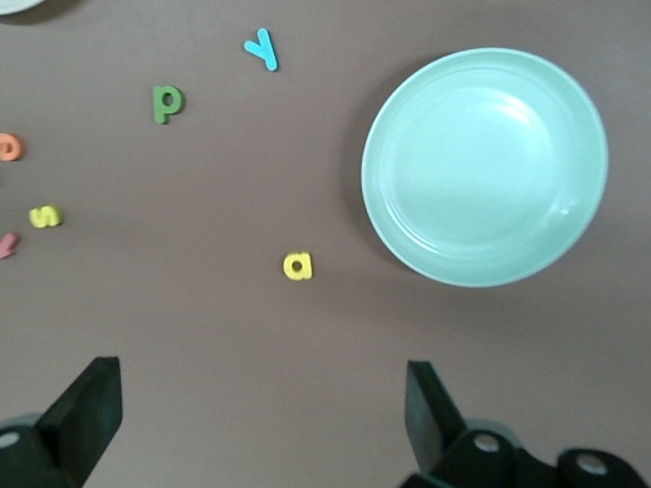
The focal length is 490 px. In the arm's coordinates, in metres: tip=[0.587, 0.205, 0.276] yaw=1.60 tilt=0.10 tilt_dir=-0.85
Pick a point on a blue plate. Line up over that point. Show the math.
Blue plate: at (485, 166)
Where the gripper would land: (309, 203)
Offset right in the picture ~ 0.154 m
Offset up in the picture ~ 0.035 m
Picture right, in the arm's axes = (cos(yaw), sin(yaw)) = (cos(1.60), sin(1.60)) = (-0.029, 1.000)
Picture up, in the arm's axes = (-sin(yaw), cos(yaw)) = (-1.000, -0.029)
Move = offset right * picture right + offset up * picture up = 0.154 * (-0.029, 1.000) + 0.035 * (-1.000, -0.029) = (-0.039, 0.153) m
New position = tip + move = (0.587, 0.205) + (-0.039, 0.153) = (0.548, 0.358) m
Distance to move = sqrt((-0.039)**2 + 0.153**2) = 0.158 m
Lined up already (within 0.02 m)? 0.158 >= 0.02, so no
